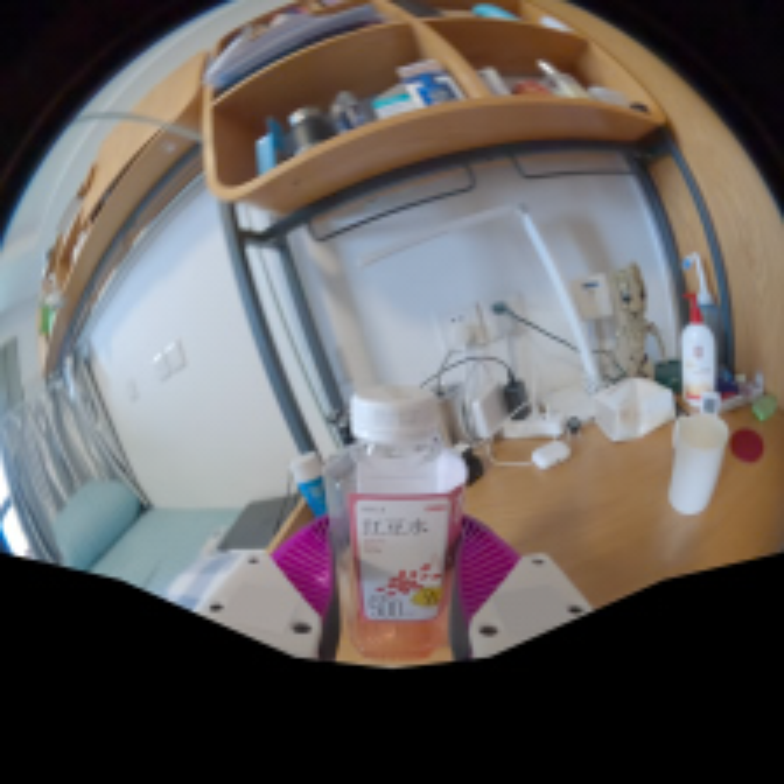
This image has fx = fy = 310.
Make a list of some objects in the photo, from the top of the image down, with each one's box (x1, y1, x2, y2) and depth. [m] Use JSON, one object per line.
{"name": "wooden figurine", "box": [609, 262, 665, 378], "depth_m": 0.355}
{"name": "white tissue pack", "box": [595, 378, 676, 441], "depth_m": 0.353}
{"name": "white computer mouse", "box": [532, 441, 570, 469], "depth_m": 0.394}
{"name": "blue bottle", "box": [290, 452, 326, 518], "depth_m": 0.400}

